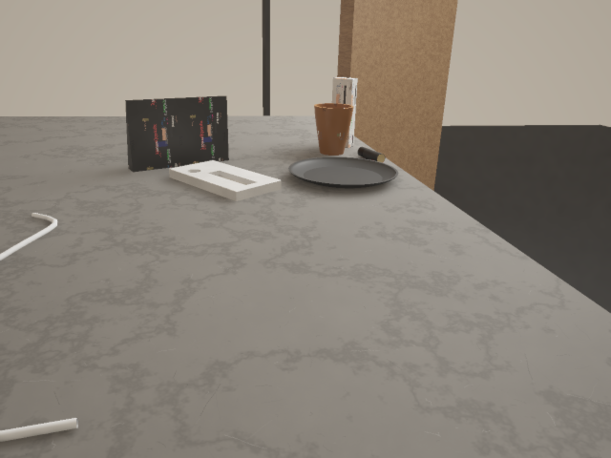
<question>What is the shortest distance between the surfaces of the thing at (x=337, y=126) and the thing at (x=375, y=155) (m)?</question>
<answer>0.022</answer>
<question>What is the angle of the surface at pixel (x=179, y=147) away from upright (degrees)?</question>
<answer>0</answer>
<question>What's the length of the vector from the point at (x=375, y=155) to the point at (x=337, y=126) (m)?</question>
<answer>0.070</answer>
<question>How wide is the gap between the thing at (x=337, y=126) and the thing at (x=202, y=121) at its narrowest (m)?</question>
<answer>0.130</answer>
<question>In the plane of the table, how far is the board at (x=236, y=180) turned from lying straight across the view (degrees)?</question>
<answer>43</answer>
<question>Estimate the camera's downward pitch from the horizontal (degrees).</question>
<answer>21</answer>
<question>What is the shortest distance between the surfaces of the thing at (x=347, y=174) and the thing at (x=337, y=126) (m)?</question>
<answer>0.055</answer>
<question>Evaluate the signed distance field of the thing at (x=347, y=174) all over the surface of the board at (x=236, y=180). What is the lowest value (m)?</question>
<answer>0.023</answer>
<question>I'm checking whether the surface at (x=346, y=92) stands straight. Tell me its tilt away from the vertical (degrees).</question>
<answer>0</answer>
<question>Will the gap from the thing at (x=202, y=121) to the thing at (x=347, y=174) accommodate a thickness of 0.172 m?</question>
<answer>No.</answer>
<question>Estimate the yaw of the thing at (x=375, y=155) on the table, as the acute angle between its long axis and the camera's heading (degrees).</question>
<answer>27</answer>
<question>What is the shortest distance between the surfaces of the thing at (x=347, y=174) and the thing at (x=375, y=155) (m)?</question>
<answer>0.027</answer>
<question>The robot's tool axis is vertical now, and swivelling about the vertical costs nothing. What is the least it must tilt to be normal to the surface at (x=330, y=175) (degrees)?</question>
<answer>0</answer>
